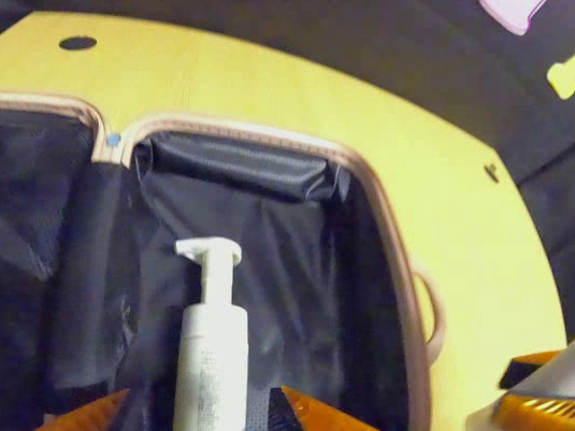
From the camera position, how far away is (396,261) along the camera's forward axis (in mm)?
260

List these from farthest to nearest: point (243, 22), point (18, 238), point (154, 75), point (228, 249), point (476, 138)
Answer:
point (476, 138)
point (243, 22)
point (154, 75)
point (228, 249)
point (18, 238)

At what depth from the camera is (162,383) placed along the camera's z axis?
0.623ft

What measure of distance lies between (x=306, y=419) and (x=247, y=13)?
577mm

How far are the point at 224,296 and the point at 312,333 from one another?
0.088 metres

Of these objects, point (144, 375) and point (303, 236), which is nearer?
point (144, 375)

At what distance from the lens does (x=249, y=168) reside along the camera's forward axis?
11.77 inches

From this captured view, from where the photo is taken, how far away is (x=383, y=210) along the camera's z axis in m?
0.288

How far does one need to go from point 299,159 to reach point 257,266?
4.47 inches

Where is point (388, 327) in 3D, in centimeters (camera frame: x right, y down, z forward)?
(7.8, 9.0, 23.9)

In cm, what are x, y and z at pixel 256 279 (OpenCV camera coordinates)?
(-2.4, 5.7, 26.8)

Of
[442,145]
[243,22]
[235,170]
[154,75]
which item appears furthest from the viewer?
[442,145]

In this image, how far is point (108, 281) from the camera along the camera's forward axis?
0.577 feet

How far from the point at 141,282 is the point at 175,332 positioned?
0.155 feet

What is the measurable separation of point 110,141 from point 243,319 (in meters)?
0.171

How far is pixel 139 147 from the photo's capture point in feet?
0.820

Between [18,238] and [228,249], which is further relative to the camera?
[228,249]

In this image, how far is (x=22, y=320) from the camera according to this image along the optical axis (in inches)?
6.10

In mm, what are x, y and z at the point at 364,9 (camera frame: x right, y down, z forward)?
(141, -362, 440)

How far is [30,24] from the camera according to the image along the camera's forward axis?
1.199ft

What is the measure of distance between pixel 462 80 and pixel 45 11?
30.62 inches

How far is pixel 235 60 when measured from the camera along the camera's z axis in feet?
1.608
